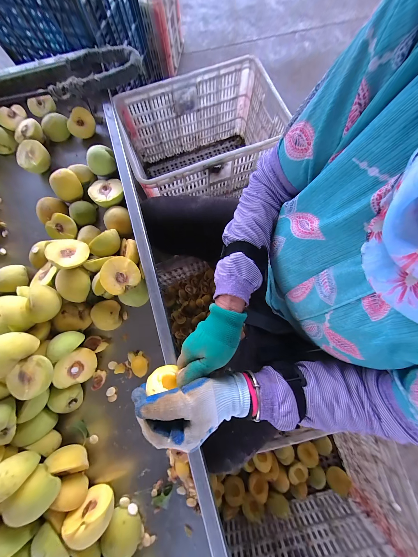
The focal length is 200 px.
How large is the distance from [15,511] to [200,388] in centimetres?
29.7

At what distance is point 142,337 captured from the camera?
1.296 ft

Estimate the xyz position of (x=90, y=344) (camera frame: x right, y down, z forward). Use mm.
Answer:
(-224, 126, 373)

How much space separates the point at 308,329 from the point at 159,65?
1135 millimetres

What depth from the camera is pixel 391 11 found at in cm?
14.0

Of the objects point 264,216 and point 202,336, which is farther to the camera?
point 264,216

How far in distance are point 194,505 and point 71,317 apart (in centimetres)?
37.6

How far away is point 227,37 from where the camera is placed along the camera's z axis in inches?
35.14

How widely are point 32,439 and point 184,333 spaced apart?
0.433 m

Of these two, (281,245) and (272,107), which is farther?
(272,107)

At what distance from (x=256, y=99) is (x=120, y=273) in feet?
2.577

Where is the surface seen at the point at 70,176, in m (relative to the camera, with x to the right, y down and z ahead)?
(-0.282, -0.209, 0.402)

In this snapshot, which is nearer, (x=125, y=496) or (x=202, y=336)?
(x=202, y=336)

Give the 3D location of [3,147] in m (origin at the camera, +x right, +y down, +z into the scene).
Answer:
(-0.473, -0.302, 0.451)

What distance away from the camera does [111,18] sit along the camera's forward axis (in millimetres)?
546

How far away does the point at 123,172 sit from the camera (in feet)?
1.306

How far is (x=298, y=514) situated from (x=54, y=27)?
1492 mm

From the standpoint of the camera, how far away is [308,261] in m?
0.246

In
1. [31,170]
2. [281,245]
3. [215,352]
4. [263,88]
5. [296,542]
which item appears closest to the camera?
[215,352]

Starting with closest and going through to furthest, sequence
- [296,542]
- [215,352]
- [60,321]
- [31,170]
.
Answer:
[215,352] → [60,321] → [31,170] → [296,542]

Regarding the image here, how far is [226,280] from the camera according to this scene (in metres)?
0.267

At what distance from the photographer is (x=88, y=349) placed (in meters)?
0.357

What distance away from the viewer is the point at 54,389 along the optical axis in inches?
12.80
